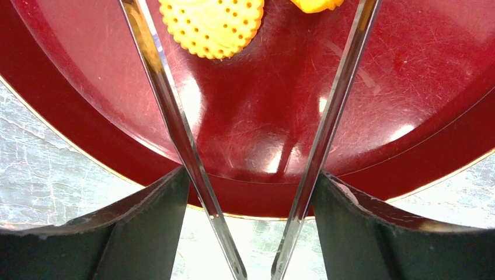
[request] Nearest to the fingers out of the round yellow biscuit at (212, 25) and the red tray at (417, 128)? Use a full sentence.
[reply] When the round yellow biscuit at (212, 25) and the red tray are compared by distance to the fingertips, the closer is the round yellow biscuit.
